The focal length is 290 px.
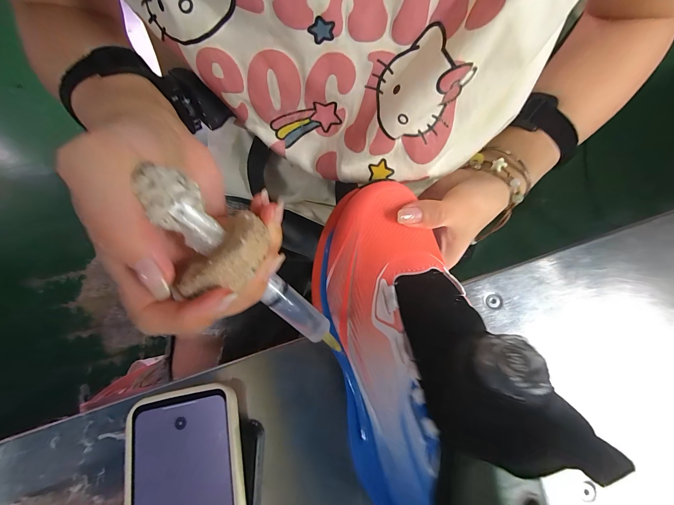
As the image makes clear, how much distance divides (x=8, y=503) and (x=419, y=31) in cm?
44.4

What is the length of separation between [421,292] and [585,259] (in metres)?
0.212

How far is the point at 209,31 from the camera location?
0.531 feet

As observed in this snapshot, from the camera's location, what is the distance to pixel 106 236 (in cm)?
11.5

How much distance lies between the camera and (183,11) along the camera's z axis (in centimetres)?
15.3

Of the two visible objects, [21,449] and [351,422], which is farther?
[21,449]

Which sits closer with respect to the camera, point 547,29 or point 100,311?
point 547,29

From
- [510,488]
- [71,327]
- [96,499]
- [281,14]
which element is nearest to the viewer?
[510,488]

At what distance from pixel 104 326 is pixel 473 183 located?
4.129 ft

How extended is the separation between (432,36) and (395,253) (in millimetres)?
128

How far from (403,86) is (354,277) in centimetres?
12.6

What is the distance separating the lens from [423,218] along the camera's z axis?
0.655ft

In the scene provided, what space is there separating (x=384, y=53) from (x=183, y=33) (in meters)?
0.114

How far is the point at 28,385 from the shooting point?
131.9cm

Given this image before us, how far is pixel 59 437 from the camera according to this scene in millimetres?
239

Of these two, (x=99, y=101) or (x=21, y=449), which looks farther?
(x=21, y=449)

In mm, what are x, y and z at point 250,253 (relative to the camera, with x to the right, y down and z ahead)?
(-39, 0, 131)

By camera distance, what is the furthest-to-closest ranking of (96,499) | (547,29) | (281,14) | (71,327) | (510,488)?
1. (71,327)
2. (96,499)
3. (547,29)
4. (281,14)
5. (510,488)

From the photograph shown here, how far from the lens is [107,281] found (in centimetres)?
107.9

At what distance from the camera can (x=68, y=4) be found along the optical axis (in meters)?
0.218

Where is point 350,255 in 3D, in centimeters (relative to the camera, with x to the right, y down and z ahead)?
(1.0, 0.2, 19.9)

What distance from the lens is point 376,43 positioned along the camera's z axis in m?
0.170

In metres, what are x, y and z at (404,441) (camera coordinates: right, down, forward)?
(0.037, 0.104, 0.160)
